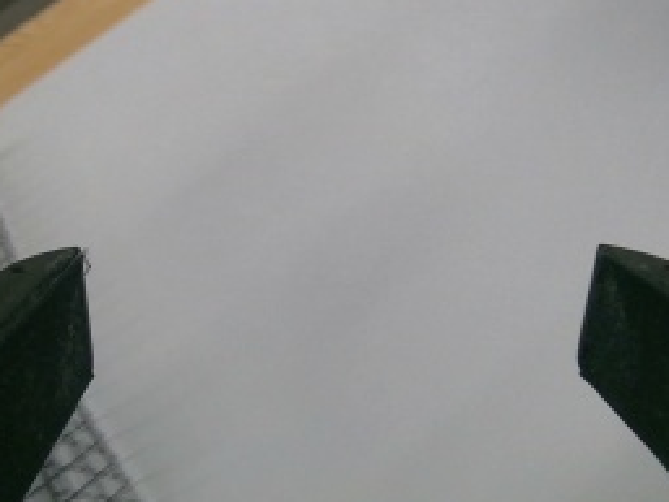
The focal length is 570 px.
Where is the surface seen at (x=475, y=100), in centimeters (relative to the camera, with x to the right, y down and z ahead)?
(7.6, -8.3, 31.7)

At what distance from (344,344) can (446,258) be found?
65 mm

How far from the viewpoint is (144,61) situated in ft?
1.195

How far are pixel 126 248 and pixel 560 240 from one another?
224 mm

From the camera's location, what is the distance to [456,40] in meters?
0.337

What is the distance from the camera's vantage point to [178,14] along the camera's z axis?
37.9cm

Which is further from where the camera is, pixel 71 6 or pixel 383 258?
pixel 71 6

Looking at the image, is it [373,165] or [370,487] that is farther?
[373,165]

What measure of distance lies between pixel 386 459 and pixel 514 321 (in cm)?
8.4

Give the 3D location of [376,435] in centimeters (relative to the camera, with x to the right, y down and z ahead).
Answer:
(1.8, 8.1, 25.3)

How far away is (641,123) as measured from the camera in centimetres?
29.9

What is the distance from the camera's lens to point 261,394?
26.6 cm

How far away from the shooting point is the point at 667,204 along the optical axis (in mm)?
280

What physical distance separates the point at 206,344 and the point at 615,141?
22.8 centimetres

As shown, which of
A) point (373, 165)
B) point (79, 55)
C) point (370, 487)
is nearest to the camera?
point (370, 487)

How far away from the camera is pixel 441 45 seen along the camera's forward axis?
33.6 cm

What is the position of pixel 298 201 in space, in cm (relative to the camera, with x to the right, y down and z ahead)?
(-2.0, -2.7, 30.5)

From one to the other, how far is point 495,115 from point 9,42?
1.182 ft

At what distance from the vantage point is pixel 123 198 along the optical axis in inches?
12.60

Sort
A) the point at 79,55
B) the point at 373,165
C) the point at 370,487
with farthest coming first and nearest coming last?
the point at 79,55, the point at 373,165, the point at 370,487

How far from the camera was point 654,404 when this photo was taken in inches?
3.50

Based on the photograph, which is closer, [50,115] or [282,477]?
[282,477]

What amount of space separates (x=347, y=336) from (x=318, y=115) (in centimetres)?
13.2
